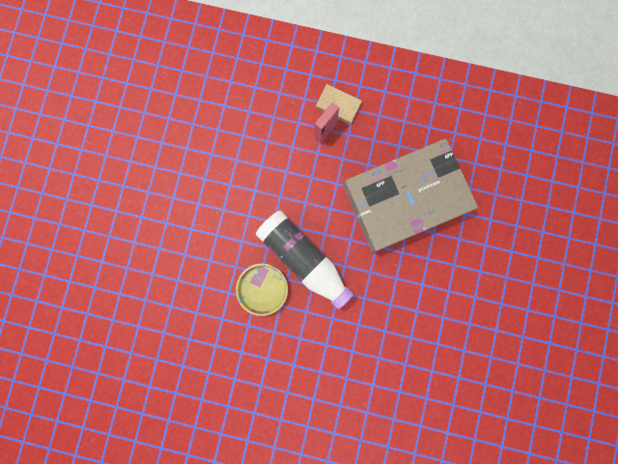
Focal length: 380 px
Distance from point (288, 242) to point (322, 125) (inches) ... 6 in
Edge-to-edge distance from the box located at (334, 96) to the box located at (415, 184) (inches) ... 3 in
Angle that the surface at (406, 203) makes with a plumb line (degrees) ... 90°
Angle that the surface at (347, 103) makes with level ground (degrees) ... 0°
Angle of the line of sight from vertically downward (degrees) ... 5°
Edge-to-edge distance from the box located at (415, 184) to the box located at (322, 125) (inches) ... 3 in
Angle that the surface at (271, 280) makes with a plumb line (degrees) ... 90°
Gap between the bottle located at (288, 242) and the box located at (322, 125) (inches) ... 5 in
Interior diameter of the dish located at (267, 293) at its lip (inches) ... 3 in
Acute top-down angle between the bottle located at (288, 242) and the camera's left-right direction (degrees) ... 45°
